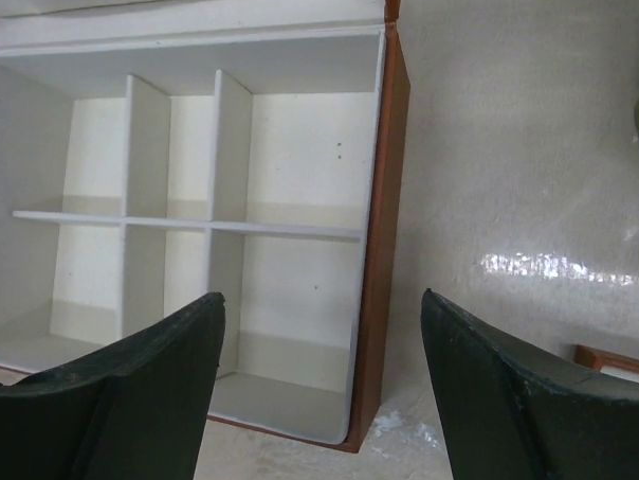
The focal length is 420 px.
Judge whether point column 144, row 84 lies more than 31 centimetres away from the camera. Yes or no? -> no
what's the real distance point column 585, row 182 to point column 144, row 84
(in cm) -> about 23.8 centimetres
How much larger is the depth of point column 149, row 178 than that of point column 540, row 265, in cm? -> about 4.6 centimetres
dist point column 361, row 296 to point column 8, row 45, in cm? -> about 23.3 centimetres
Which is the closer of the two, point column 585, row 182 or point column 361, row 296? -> point column 361, row 296
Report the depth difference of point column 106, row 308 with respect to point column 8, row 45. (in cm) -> about 4.1 centimetres
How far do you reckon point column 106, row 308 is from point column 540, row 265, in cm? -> about 25.7 centimetres
